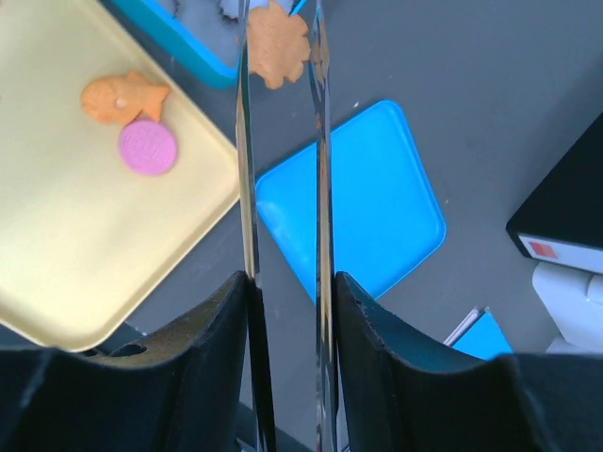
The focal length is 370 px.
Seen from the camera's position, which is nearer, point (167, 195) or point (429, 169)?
point (167, 195)

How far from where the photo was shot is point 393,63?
1.265ft

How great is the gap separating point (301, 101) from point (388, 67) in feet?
0.355

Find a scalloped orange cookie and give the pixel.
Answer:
(278, 42)

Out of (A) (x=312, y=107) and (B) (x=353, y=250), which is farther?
(B) (x=353, y=250)

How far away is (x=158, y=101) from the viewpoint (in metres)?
0.291

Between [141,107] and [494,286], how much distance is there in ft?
1.596

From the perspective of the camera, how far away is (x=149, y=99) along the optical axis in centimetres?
28.6

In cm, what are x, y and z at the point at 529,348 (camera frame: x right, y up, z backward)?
(35.8, -18.8, -57.3)

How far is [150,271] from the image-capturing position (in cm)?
32.0

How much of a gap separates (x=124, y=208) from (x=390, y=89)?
0.287 metres

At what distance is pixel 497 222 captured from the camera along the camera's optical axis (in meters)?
0.493

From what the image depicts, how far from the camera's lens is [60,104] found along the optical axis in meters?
0.274

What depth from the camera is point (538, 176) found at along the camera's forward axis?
51.0 cm

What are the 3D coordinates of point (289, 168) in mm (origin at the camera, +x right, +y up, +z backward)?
(-11, 59, -356)

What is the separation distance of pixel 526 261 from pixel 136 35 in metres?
0.555

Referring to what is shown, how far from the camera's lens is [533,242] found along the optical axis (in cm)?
47.9

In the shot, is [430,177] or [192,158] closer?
[192,158]
